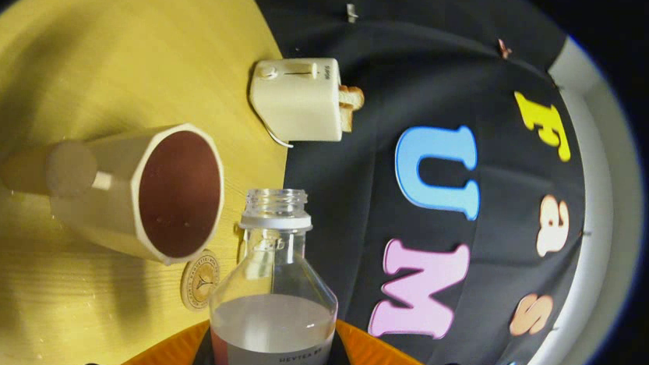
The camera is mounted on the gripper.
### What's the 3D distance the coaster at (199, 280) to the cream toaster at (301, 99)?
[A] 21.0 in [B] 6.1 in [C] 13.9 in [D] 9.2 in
C

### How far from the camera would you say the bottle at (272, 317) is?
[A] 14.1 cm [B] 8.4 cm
B

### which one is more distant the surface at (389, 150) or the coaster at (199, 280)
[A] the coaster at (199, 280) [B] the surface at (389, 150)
B

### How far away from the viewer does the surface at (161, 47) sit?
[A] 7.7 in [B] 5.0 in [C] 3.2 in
A

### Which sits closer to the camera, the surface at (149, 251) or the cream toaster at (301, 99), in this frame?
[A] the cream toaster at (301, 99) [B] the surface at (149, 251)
B

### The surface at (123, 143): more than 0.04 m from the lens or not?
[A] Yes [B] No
A

